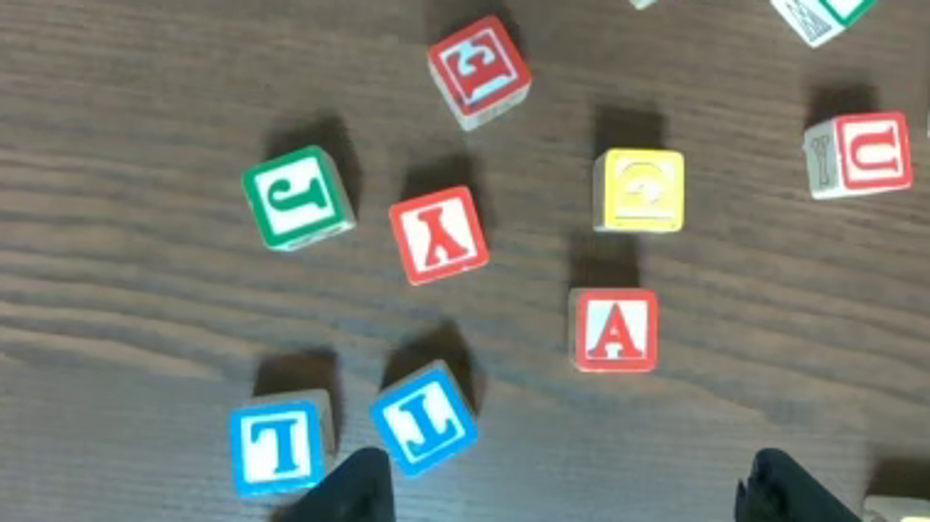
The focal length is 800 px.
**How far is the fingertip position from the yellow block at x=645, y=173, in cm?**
21.6

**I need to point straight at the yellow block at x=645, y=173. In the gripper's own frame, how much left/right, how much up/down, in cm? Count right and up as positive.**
(3.2, -4.8)

